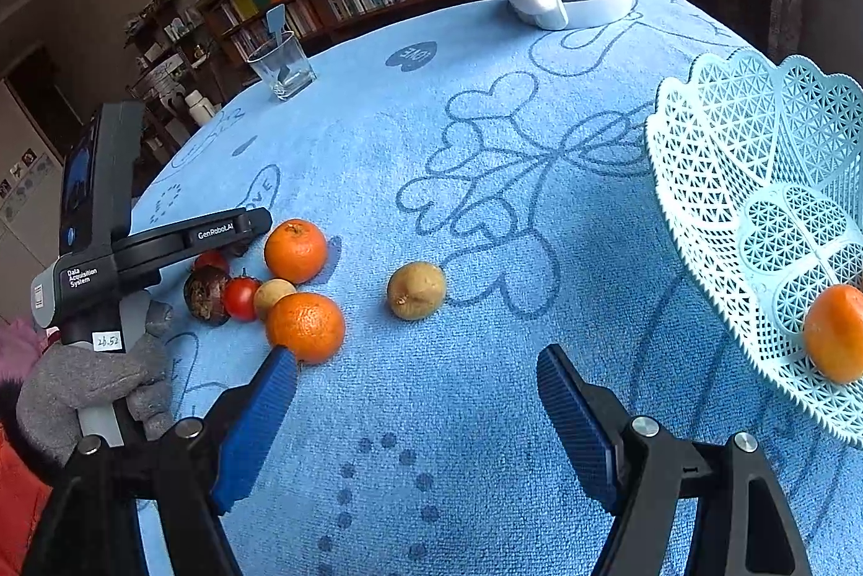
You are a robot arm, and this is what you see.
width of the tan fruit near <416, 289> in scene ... 27 mm.
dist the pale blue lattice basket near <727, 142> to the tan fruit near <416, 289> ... 187 mm.
